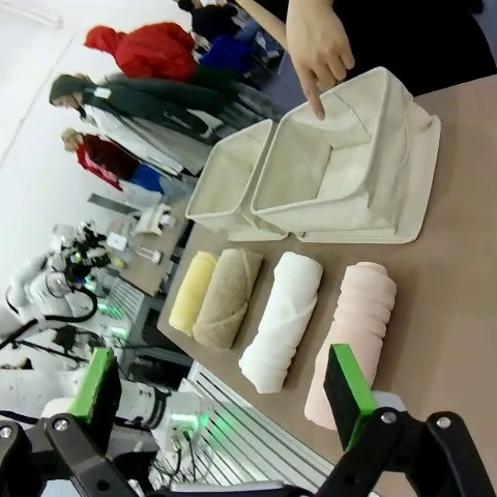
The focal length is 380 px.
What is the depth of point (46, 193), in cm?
453.9
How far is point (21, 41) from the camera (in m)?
3.975
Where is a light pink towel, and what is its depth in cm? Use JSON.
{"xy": [367, 300], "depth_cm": 43.9}
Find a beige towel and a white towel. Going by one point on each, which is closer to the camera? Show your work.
Beige towel: at (237, 266), depth ≈ 76.1 cm
White towel: at (265, 361), depth ≈ 56.7 cm
Depths: 56.7 < 76.1
Answer: white towel
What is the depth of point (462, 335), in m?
0.367
